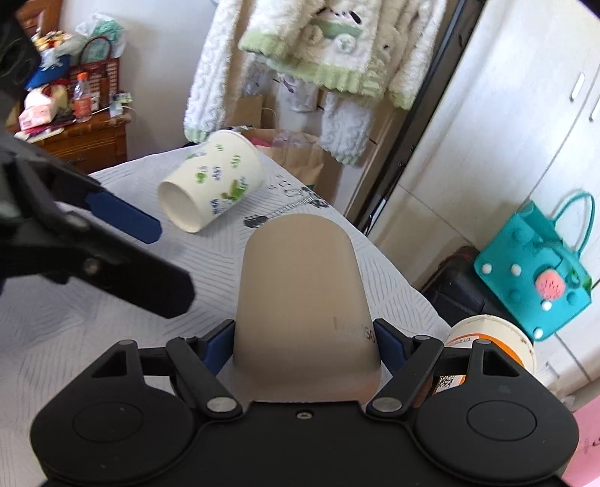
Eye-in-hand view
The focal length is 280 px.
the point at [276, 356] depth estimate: 10.3 centimetres
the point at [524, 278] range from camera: 47.4 centimetres
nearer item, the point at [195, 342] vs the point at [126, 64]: the point at [195, 342]
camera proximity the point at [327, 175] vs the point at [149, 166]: the point at [149, 166]
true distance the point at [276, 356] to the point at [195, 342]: 3.1 centimetres
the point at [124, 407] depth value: 4.8 centimetres
